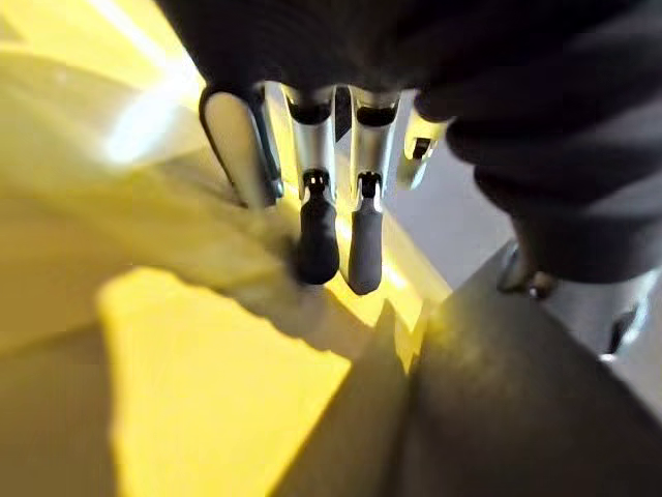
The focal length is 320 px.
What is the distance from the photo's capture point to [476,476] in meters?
0.076

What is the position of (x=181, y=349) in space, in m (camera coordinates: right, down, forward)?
(-0.034, 0.017, 0.070)

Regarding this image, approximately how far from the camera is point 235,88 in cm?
7.9

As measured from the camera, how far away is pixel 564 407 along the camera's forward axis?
0.074 meters

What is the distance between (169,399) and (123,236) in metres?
0.040

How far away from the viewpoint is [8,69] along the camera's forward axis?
0.077 m

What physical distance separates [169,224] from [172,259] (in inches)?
0.46

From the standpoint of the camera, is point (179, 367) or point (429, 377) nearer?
point (179, 367)

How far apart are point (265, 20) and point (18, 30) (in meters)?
0.086

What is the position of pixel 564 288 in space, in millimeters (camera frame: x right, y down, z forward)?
(60, 5, 88)

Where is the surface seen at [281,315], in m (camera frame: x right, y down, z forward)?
(-0.019, 0.015, 0.106)

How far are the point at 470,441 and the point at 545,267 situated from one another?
0.163ft

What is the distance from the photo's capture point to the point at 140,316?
2.68 inches

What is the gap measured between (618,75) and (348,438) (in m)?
0.098

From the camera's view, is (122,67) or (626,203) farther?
(122,67)

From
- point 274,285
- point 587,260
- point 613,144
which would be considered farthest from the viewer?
point 274,285

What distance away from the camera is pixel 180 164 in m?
0.114

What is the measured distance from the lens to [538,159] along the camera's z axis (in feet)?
0.200

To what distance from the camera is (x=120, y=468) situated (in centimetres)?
5.0

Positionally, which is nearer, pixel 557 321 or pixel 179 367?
pixel 179 367

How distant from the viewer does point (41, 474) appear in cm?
4.4

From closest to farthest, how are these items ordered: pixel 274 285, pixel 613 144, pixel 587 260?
pixel 613 144 < pixel 587 260 < pixel 274 285
